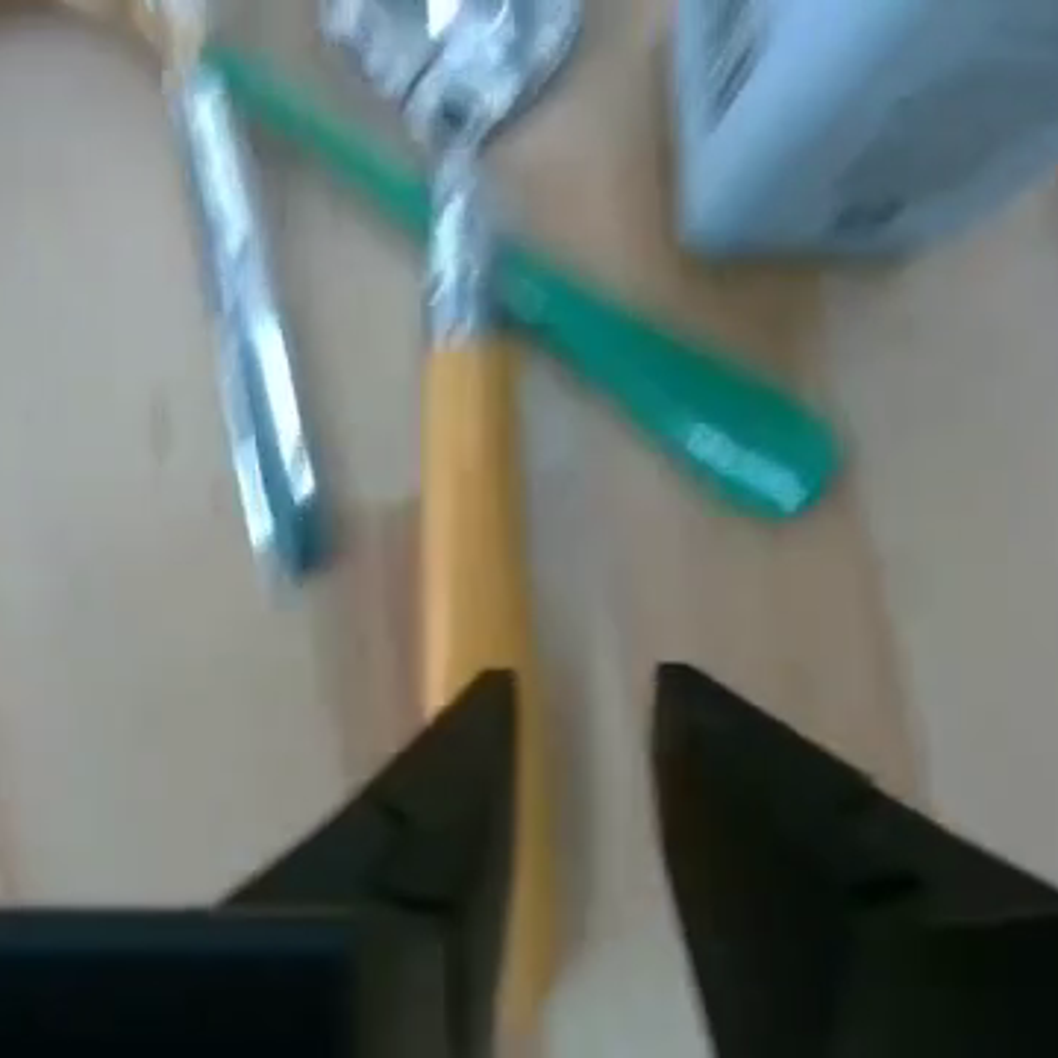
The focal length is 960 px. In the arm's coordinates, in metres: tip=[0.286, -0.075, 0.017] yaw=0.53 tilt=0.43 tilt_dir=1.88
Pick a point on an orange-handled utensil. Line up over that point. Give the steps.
Orange-handled utensil: pixel (468, 504)
Spot straight below the gripper: (547, 683)
Gap right in the picture ≈ -0.013 m
Gap up in the picture ≈ 0.026 m
Picture right, in the arm's axes = (cos(yaw), sin(yaw)) = (cos(0.53), sin(0.53)) = (0.863, 0.506)
Picture up, in the arm's axes = (-sin(yaw), cos(yaw)) = (-0.506, 0.863)
Move = gap right × picture right + gap up × picture up = -0.013 × (0.863, 0.506) + 0.026 × (-0.506, 0.863) = (-0.024, 0.016) m
New position = tip + move = (0.286, -0.075) + (-0.024, 0.016) = (0.262, -0.059) m
Length of the move = √((-0.024)² + 0.016²) = 0.029 m
Lined up to begin with (within 0.02 m)? 0.029 ≥ 0.02, so no
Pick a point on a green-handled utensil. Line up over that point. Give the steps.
Green-handled utensil: pixel (683, 427)
Spot straight below the gripper: (547, 683)
Gap right in the picture ≈ 0.020 m
Gap up in the picture ≈ 0.037 m
Picture right, in the arm's axes = (cos(yaw), sin(yaw)) = (cos(0.53), sin(0.53)) = (0.863, 0.506)
Picture up, in the arm's axes = (-sin(yaw), cos(yaw)) = (-0.506, 0.863)
Move = gap right × picture right + gap up × picture up = 0.020 × (0.863, 0.506) + 0.037 × (-0.506, 0.863) = (-0.001, 0.042) m
New position = tip + move = (0.286, -0.075) + (-0.001, 0.042) = (0.285, -0.033) m
Length of the move = √((-0.001)² + 0.042²) = 0.042 m
Lined up to begin with (within 0.02 m)? 0.042 ≥ 0.02, so no
